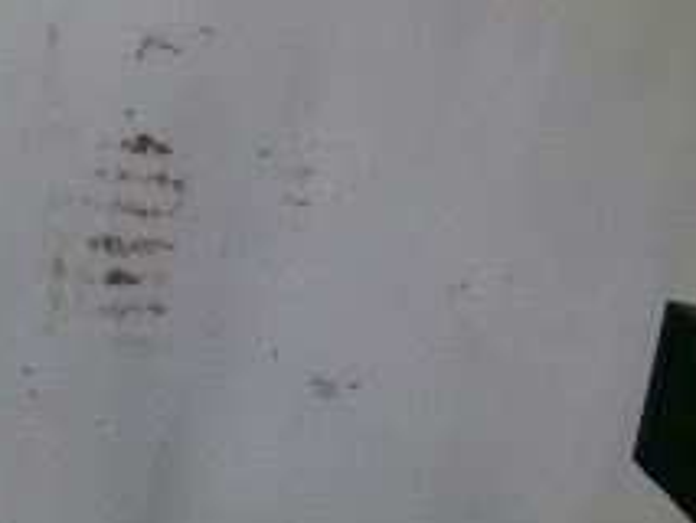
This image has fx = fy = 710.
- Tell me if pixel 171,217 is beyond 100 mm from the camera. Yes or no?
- Yes
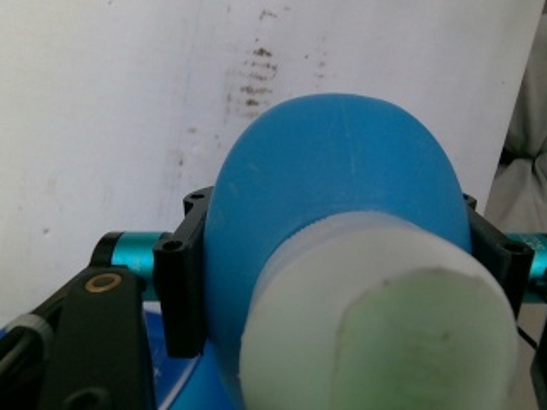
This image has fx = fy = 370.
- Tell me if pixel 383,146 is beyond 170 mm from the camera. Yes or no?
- No
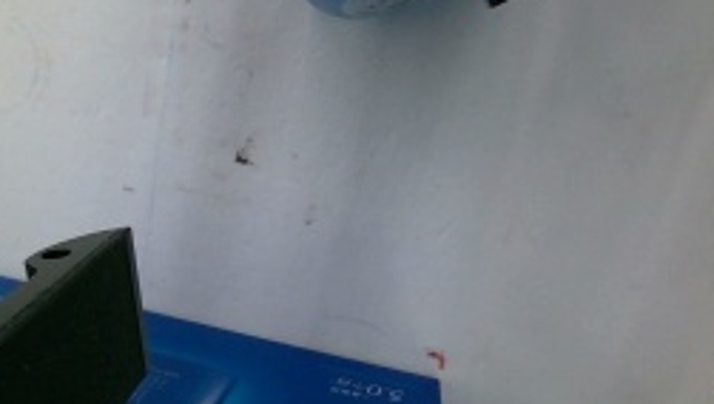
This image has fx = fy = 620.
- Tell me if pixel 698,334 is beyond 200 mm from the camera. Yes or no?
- Yes
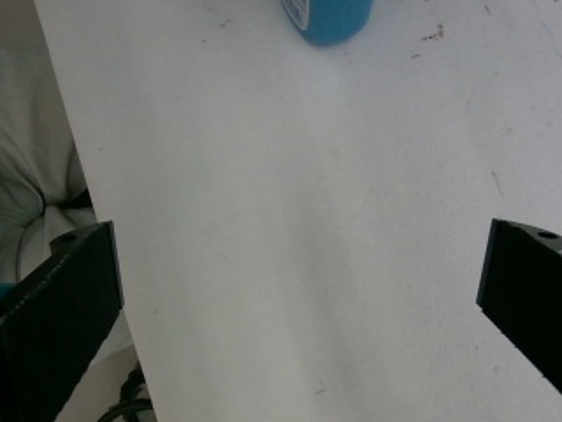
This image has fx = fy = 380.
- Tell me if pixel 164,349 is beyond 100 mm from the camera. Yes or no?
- Yes
